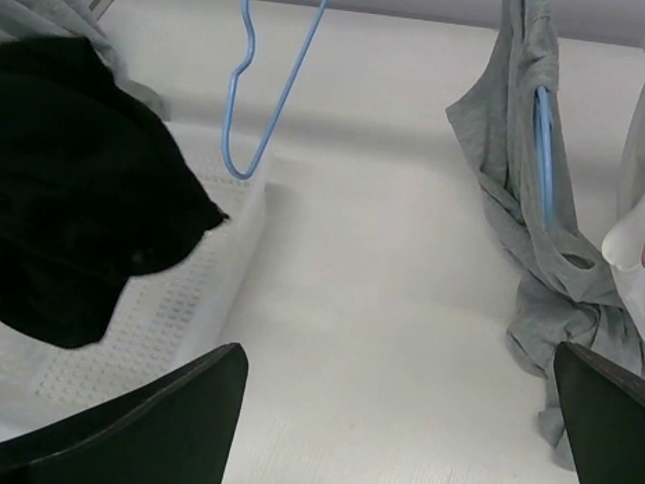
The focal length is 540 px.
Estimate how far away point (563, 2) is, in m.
0.716
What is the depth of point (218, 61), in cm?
79.0
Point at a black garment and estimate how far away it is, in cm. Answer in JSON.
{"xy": [82, 199], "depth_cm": 30.0}
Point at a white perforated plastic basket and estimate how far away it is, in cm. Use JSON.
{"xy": [171, 314], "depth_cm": 60.4}
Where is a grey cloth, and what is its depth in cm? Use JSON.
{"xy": [494, 140], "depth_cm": 53.1}
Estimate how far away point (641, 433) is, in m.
0.098
